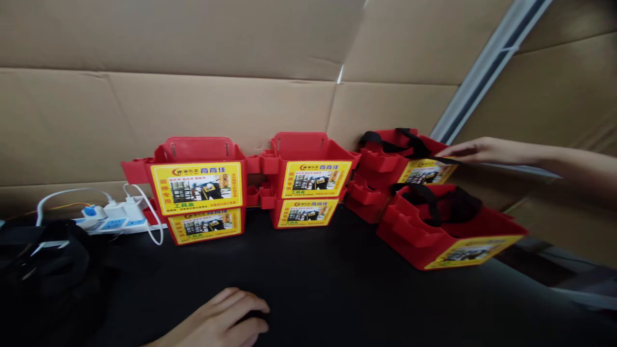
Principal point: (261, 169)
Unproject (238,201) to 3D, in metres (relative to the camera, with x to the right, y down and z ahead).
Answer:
(-0.041, 0.074, 0.272)

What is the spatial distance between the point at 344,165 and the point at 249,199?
0.723 feet

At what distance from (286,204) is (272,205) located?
3.1cm

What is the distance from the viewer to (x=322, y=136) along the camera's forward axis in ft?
1.205

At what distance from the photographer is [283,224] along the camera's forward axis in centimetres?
35.4

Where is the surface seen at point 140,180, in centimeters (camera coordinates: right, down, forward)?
(-17.8, 2.0, 22.5)

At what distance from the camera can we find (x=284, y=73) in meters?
0.298

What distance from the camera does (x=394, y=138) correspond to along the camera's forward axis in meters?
0.381

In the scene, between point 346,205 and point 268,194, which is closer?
point 268,194

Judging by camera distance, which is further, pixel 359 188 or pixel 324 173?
pixel 359 188

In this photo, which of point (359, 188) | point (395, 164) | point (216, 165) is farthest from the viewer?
point (359, 188)

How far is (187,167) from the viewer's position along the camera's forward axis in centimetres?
23.0

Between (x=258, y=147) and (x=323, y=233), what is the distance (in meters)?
0.307

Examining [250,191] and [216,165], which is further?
[250,191]

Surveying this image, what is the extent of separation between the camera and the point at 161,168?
0.220 meters

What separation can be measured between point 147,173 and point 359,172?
45.9cm

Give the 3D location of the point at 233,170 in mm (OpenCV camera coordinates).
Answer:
(-45, 0, 252)

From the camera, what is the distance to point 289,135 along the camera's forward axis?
1.155 feet

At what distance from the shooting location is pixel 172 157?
1.022 feet

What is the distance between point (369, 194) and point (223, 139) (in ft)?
1.193

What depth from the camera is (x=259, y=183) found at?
396 mm

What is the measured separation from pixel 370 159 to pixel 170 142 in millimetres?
417

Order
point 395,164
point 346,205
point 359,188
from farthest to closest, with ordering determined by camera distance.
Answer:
point 346,205
point 359,188
point 395,164
